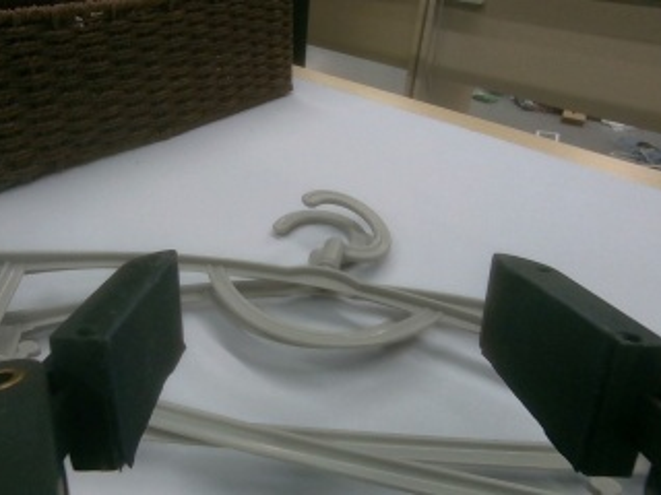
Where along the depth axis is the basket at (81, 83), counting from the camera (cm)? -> 34.1 cm from the camera.
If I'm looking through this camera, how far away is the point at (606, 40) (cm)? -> Depth: 140.4 cm.
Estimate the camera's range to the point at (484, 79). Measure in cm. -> The point at (484, 79) sits about 166.3 cm away.
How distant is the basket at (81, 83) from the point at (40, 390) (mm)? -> Approximately 359 mm.
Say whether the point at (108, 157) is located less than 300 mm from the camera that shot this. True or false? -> false
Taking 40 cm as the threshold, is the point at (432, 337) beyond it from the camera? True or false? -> false
